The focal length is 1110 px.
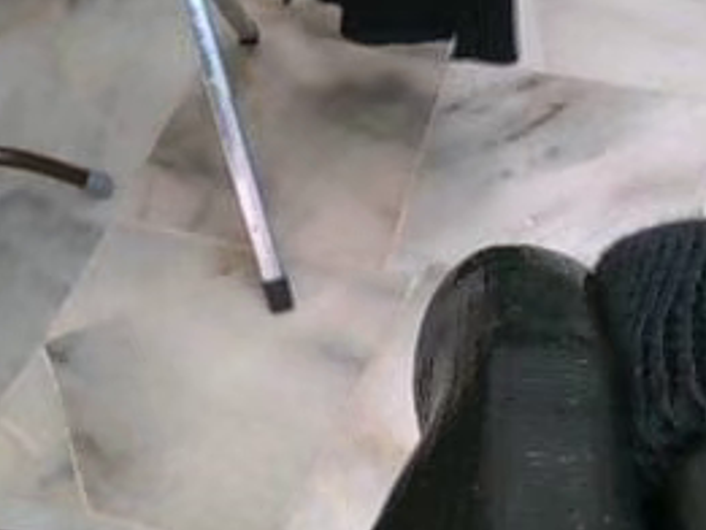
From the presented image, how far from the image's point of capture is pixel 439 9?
101.1 centimetres

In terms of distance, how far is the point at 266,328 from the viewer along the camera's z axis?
107.0 centimetres

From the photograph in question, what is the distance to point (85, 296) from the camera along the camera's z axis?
114.2cm

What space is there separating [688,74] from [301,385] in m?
0.565

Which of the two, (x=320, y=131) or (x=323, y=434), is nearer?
(x=323, y=434)

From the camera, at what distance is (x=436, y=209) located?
1133mm

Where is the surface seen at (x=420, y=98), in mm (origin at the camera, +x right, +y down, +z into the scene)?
(78, -192, 1255)

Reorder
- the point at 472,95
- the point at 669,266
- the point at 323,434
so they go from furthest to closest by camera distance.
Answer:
1. the point at 472,95
2. the point at 323,434
3. the point at 669,266

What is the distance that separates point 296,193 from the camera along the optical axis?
118.5 centimetres

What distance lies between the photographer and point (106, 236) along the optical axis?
1193 millimetres

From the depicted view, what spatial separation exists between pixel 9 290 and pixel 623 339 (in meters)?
1.153

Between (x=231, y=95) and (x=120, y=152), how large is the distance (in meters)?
0.292

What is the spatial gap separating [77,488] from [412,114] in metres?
0.528

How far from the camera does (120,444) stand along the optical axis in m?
1.014

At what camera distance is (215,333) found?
1077mm

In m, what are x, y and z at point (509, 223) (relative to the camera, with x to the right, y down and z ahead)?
(0.159, -0.043, 1.102)

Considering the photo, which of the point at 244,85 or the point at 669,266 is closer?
the point at 669,266

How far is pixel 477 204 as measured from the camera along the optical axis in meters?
1.128

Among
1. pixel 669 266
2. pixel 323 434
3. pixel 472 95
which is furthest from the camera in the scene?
pixel 472 95

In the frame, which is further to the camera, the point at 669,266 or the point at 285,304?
the point at 285,304

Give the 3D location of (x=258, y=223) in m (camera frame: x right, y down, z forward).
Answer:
(-0.086, -0.040, 1.047)

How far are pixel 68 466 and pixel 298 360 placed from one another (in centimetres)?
21.5

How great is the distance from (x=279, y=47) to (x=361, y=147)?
0.728 feet
